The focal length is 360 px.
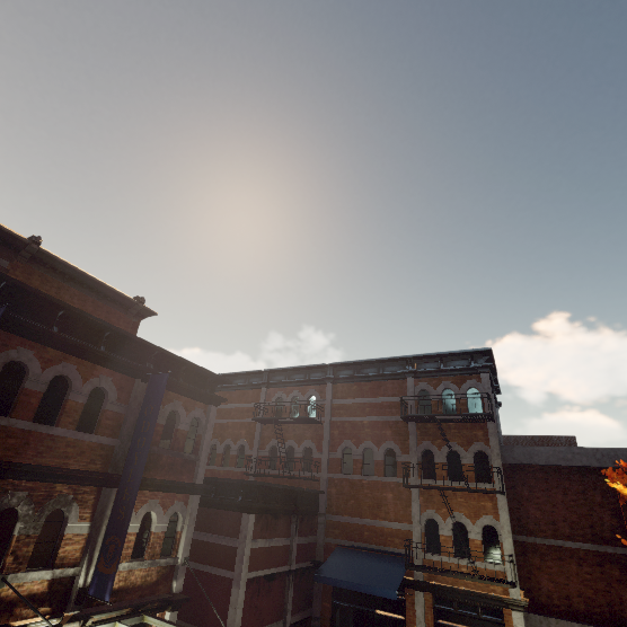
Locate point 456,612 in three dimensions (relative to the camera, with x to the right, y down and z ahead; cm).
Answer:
(482, 1023, 1218)

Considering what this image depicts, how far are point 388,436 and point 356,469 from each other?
1.99 metres

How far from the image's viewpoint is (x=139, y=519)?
9.36 metres

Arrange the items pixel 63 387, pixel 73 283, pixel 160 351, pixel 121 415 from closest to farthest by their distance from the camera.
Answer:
pixel 63 387 < pixel 121 415 < pixel 160 351 < pixel 73 283

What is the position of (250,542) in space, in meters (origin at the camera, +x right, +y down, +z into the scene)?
(-2.04, 7.48, 11.41)

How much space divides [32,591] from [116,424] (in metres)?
3.60

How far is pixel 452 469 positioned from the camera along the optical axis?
12822mm

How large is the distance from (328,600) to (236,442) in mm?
8318

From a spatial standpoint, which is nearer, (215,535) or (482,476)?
(215,535)

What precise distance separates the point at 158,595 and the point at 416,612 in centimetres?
873

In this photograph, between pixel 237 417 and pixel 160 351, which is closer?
pixel 160 351

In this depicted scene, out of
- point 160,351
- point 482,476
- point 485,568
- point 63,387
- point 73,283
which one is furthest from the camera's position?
point 73,283

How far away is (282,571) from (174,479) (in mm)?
5719

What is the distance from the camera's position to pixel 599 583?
41.5 ft

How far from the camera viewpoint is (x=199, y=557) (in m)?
11.9

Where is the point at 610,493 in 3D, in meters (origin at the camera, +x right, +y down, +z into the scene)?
(10.95, 6.72, 13.60)

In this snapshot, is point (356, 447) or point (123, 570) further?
point (356, 447)

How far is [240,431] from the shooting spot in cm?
1941

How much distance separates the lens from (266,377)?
20053mm

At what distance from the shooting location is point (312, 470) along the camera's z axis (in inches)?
652

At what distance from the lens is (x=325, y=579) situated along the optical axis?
12540 mm

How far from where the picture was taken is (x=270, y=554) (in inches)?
488

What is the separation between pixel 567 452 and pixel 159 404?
1531cm
